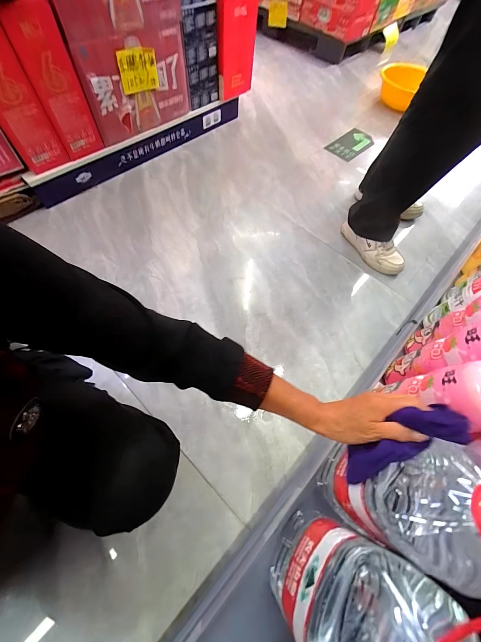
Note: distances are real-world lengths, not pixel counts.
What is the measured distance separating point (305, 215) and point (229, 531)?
0.981m

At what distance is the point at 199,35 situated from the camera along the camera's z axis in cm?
94.5

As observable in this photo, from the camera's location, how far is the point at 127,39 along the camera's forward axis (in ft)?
2.697

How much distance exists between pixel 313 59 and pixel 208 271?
1.586 meters

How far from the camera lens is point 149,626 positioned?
0.474m

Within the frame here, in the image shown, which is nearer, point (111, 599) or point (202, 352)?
point (202, 352)

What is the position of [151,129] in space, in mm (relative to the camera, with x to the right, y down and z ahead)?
(-345, -741, 1001)

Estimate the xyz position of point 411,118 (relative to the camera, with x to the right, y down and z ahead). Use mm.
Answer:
(460, -542, 695)

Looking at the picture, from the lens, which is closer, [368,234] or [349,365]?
[349,365]

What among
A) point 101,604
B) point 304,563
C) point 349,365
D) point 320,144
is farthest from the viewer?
point 320,144

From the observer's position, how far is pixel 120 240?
0.871 m

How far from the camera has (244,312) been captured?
788 mm

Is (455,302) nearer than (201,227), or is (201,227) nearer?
(455,302)

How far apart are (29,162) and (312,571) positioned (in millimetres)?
1251

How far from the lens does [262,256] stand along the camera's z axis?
0.877m

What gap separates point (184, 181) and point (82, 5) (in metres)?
0.507

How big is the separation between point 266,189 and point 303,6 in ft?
4.423

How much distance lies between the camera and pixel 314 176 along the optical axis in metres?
1.098

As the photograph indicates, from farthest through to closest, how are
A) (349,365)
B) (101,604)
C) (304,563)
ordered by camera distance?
(349,365)
(101,604)
(304,563)

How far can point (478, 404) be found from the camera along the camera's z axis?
32.3cm

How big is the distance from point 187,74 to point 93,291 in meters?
1.163

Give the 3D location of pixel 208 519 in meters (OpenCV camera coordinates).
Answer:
(-0.067, 0.423, 0.551)

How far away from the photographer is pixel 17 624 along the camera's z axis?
1.542 ft
